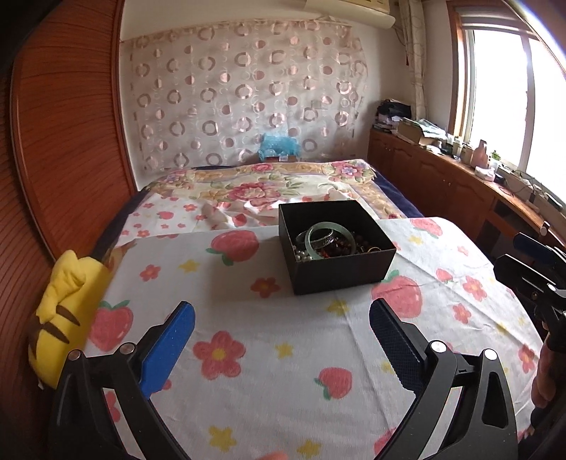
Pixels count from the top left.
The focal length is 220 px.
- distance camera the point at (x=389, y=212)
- 37 inches.
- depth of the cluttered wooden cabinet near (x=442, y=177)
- 46 inches.
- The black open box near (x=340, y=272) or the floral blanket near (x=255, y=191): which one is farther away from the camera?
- The floral blanket.
